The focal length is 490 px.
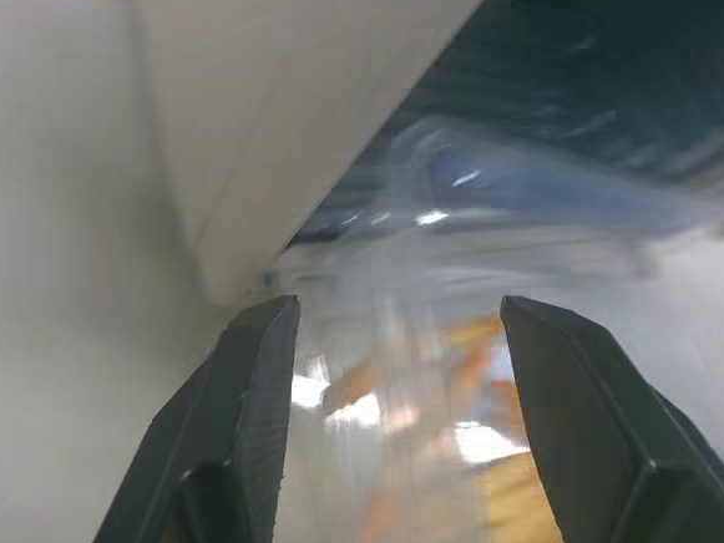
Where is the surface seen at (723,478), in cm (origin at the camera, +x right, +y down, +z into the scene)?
(4.3, 2.5, 5.7)

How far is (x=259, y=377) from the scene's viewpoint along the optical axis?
0.069 metres

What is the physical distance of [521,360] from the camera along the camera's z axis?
90 millimetres

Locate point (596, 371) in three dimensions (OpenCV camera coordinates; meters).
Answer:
(0.032, 0.014, 0.067)

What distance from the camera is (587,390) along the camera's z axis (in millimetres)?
67

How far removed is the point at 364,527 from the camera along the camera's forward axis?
0.163 metres

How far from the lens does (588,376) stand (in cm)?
6.7

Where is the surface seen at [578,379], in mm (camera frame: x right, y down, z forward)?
(31, 15, 69)

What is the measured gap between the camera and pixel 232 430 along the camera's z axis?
0.199ft

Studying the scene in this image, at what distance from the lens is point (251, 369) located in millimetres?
68

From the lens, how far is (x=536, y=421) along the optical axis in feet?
0.277

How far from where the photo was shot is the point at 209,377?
0.068 metres
